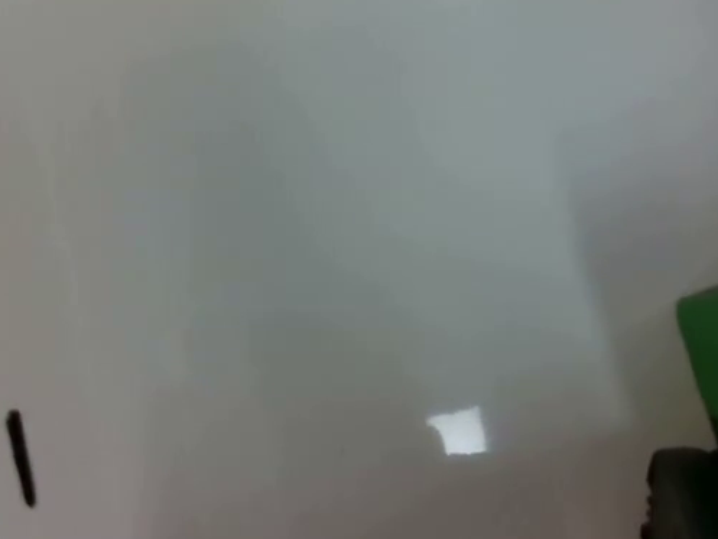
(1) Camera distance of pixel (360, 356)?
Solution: 0.124 meters
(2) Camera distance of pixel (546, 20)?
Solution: 0.133 meters
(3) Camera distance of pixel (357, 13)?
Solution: 0.131 meters
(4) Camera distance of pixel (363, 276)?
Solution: 0.127 meters
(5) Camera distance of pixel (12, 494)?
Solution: 0.116 meters
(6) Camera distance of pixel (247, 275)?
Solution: 0.124 meters
